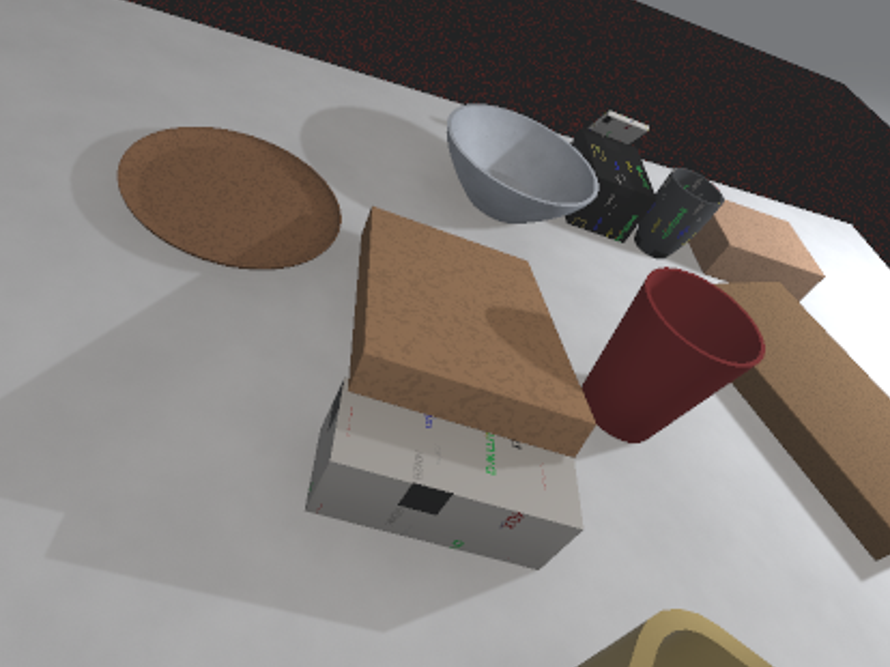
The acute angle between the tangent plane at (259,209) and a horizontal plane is 0 degrees.
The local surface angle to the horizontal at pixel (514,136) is 57 degrees.
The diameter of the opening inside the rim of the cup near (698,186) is 48 mm.
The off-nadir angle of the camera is 50 degrees.
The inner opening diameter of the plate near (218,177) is 150 mm.
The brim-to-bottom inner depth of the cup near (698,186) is 65 mm.
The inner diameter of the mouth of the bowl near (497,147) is 135 mm.
